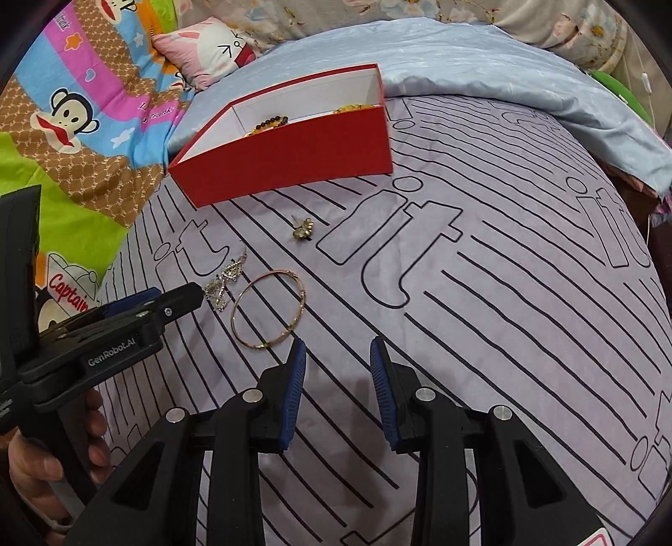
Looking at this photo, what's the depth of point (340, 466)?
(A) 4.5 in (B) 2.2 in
(A)
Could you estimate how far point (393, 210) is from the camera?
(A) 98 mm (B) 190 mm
(B)
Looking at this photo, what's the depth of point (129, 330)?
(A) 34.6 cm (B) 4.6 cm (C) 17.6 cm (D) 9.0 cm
(D)
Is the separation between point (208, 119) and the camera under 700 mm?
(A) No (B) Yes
(B)
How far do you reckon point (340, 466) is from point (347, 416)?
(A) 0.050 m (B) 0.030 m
(B)
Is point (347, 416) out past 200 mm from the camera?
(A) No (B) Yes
(A)
